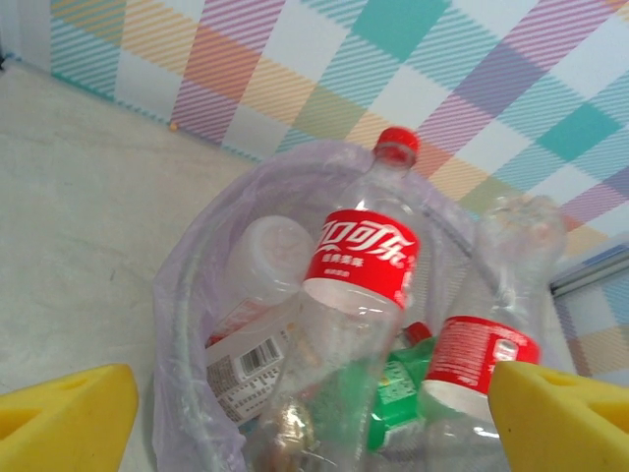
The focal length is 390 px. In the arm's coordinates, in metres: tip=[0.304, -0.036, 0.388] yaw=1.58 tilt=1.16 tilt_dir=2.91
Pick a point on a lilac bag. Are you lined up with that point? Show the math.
Lilac bag: pixel (176, 295)
Where the gripper would land if it went straight down: (206, 438)
Offset right in the picture ≈ -0.023 m
Offset up in the picture ≈ 0.057 m
Picture right, in the arm's axes = (cos(yaw), sin(yaw)) = (cos(1.58), sin(1.58)) = (-0.009, 1.000)
Picture up, in the arm's axes = (-sin(yaw), cos(yaw)) = (-1.000, -0.009)
Move = offset right × picture right + offset up × picture up = -0.023 × (-0.009, 1.000) + 0.057 × (-1.000, -0.009) = (-0.057, -0.024) m
New position = tip + move = (0.304, -0.036) + (-0.057, -0.024) = (0.247, -0.060) m
Distance to move = √((-0.057)² + (-0.024)²) = 0.062 m
Lined up (within 0.02 m)? 0.062 ≥ 0.02, so no
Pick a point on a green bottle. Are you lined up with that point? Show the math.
Green bottle: pixel (392, 393)
Where the gripper would land if it went straight down: (206, 438)
Offset right in the picture ≈ 0.133 m
Offset up in the picture ≈ 0.043 m
Picture right, in the arm's axes = (cos(yaw), sin(yaw)) = (cos(1.58), sin(1.58)) = (-0.009, 1.000)
Picture up, in the arm's axes = (-sin(yaw), cos(yaw)) = (-1.000, -0.009)
Move = offset right × picture right + offset up × picture up = 0.133 × (-0.009, 1.000) + 0.043 × (-1.000, -0.009) = (-0.044, 0.133) m
New position = tip + move = (0.304, -0.036) + (-0.044, 0.133) = (0.260, 0.097) m
Distance to move = √((-0.044)² + 0.133²) = 0.140 m
Lined up (within 0.02 m)? 0.140 ≥ 0.02, so no
